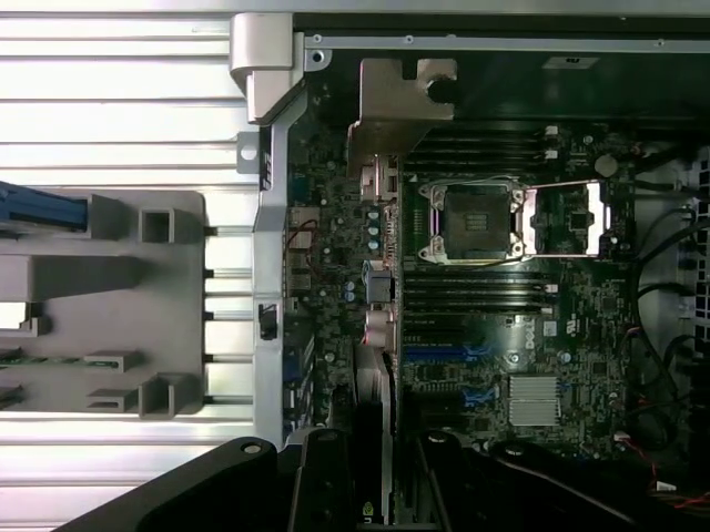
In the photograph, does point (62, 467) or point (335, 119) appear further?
point (62, 467)

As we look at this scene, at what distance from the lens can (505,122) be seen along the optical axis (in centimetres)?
38.0

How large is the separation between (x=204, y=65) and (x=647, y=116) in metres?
0.397

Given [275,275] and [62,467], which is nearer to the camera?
[275,275]

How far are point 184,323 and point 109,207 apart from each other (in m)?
0.122

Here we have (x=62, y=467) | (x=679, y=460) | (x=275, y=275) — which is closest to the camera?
(x=275, y=275)

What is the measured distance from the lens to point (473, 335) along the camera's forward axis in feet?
1.273

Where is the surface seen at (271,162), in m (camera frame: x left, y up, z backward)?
(0.048, 0.063, -0.253)

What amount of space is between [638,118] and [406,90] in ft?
1.191

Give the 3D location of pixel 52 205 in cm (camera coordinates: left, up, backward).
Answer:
(22.6, 4.9, -32.4)

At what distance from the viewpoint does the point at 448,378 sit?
39.0 centimetres

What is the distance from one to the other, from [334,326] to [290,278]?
2.38 inches

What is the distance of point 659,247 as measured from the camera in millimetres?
350

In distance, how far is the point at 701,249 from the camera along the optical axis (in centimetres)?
37.9

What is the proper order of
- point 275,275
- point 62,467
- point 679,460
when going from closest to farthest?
point 275,275
point 679,460
point 62,467

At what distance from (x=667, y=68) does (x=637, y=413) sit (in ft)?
0.944

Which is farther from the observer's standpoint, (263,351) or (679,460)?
(679,460)

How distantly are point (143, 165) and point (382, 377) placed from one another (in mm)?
360

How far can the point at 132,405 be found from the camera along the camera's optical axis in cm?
39.1

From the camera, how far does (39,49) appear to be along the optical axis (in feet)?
1.316

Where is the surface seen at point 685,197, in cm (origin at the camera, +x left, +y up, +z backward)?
(-30.4, 6.7, -39.7)

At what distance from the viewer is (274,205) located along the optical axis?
25.2cm

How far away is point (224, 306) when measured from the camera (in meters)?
0.407
